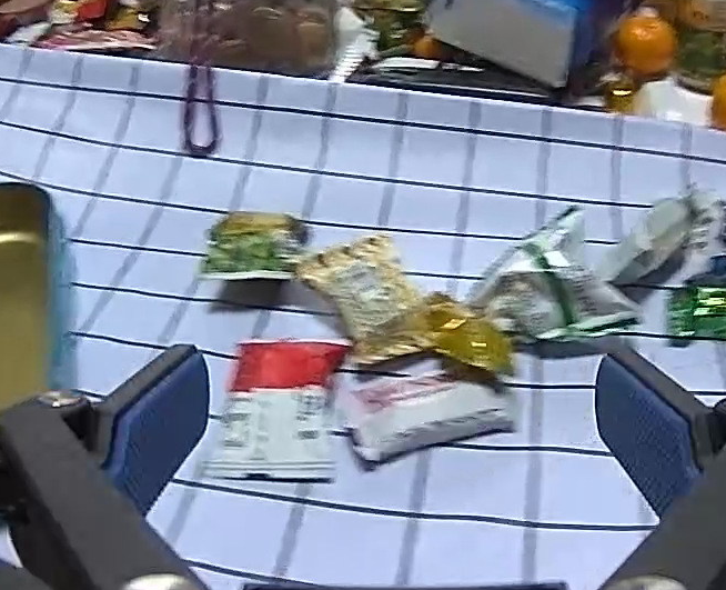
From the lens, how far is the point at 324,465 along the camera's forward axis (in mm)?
303

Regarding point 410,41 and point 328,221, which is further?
point 410,41

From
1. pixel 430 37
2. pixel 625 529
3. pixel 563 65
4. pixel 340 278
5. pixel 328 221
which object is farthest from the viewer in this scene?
pixel 430 37

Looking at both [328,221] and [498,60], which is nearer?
[328,221]

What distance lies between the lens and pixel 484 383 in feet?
1.058

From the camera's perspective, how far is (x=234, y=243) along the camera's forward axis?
37.8 centimetres

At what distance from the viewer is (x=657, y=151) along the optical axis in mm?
444

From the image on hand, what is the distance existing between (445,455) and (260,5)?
337 millimetres

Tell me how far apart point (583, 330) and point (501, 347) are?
43 mm

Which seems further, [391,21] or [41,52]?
[391,21]

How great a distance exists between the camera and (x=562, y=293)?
1.124ft

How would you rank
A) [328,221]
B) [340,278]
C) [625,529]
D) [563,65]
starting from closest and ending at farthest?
1. [625,529]
2. [340,278]
3. [328,221]
4. [563,65]

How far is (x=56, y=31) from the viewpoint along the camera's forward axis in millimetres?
583

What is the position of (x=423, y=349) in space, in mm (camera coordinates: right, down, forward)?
(25, 23, 347)

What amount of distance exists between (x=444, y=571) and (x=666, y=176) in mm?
274

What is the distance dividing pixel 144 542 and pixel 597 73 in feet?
1.686

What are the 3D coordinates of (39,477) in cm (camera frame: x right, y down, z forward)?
(-3.2, 1.9, 7.7)

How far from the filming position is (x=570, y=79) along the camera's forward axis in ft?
1.622

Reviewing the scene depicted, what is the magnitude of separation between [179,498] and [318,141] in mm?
235

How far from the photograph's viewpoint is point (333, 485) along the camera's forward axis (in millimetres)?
302

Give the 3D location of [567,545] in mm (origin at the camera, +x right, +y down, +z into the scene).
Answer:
(69, 89, 274)

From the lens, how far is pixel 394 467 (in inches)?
12.09

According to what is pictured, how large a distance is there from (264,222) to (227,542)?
0.160 metres
